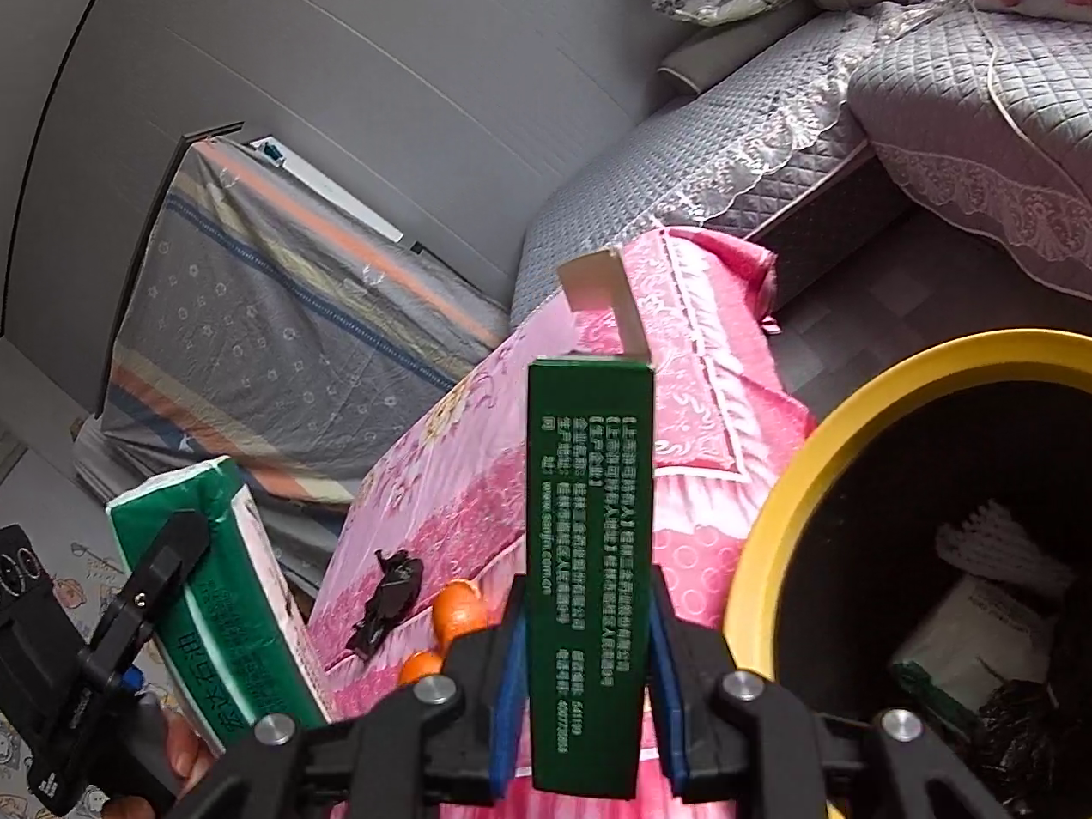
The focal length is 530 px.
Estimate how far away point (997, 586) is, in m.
0.266
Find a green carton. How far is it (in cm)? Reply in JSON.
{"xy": [589, 561], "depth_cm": 9.9}
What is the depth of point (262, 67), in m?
1.328
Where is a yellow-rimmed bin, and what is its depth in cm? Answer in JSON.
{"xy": [765, 561], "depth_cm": 27.1}
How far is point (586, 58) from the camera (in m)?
1.497
